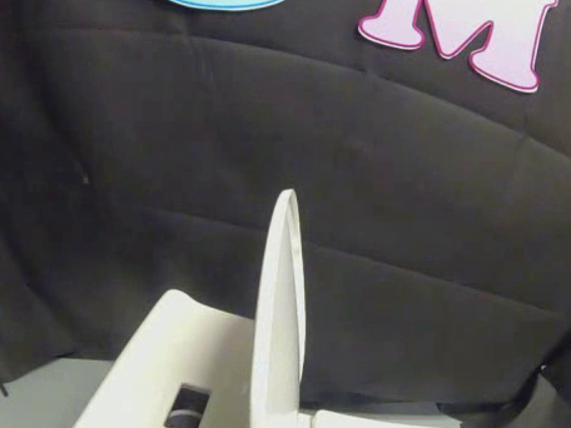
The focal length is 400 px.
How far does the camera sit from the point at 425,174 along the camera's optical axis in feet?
2.546

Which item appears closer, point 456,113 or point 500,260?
point 456,113

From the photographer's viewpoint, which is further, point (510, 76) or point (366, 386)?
point (366, 386)

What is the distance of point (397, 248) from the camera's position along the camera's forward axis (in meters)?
0.851

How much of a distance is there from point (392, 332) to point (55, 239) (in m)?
0.921

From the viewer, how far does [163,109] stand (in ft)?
2.552

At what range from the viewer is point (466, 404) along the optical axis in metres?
1.087

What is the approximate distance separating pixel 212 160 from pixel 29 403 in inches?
43.42

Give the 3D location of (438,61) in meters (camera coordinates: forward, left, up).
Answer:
(0.681, -0.286, 0.346)

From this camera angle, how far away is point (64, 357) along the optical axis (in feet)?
4.032

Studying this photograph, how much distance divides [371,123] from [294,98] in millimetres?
154

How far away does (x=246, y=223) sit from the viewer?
2.847 ft

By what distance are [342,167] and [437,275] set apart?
361 millimetres

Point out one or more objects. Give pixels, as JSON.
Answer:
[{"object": "upright lid", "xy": [283, 322]}]

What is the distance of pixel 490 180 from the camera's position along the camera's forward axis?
76.1cm

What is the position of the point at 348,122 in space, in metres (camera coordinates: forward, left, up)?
(0.754, -0.120, 0.206)

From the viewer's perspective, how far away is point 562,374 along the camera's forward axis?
0.897m

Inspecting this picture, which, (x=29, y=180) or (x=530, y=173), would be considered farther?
(x=29, y=180)
